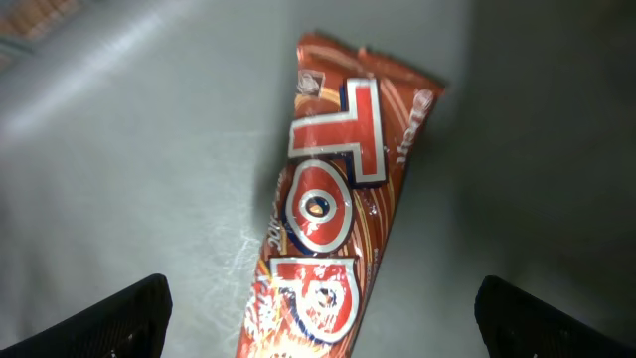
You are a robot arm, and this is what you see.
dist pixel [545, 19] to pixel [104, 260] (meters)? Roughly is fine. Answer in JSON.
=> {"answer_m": 0.20}
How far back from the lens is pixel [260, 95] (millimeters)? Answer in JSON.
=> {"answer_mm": 127}
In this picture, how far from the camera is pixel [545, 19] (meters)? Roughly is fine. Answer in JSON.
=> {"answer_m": 0.11}
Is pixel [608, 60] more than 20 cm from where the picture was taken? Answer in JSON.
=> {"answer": false}
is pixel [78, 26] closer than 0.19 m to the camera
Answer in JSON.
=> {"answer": true}
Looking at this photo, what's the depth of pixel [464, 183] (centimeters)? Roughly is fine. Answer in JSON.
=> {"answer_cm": 12}
